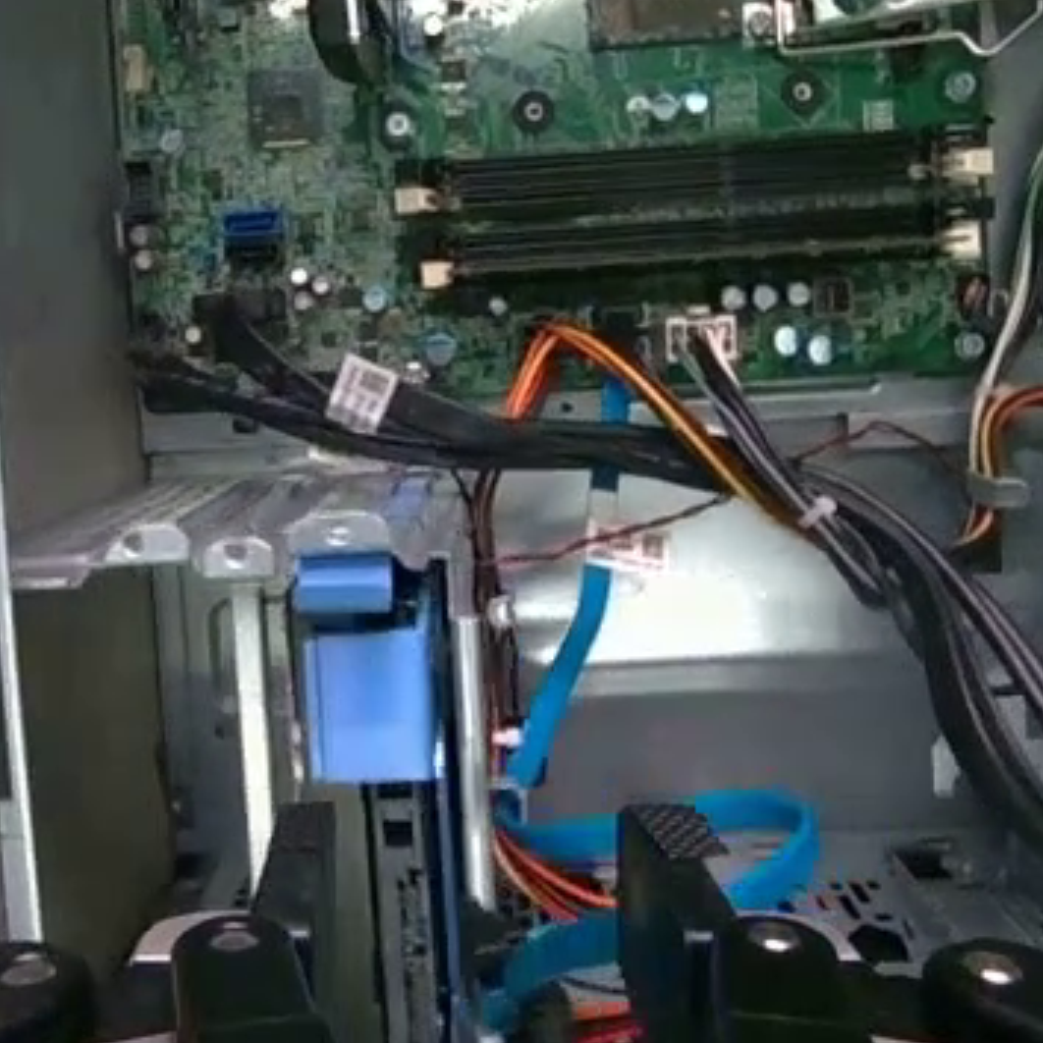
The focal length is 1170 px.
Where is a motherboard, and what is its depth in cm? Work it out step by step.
Pixel: (514, 7)
Edges: (116, 39), (964, 39)
Apparent span = 964 - 116 = 848 px
Physical span ≈ 23.9 cm
Distance from the camera = focal length × physical span / apparent span = 1170 × 23.9 / 848 = 33.0 cm
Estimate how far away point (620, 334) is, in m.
0.307
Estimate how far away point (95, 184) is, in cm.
31.2
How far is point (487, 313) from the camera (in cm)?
33.6
